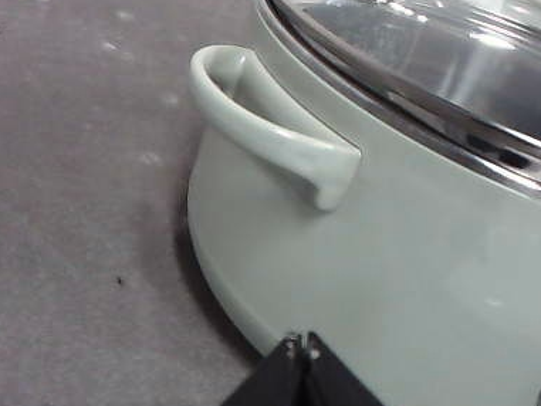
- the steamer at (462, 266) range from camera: 0.199 meters
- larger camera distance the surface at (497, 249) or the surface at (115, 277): The surface at (115, 277)
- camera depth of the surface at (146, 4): 0.602 meters
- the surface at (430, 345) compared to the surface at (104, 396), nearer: The surface at (430, 345)
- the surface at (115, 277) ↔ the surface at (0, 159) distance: 0.100 meters
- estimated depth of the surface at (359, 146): 0.202 meters
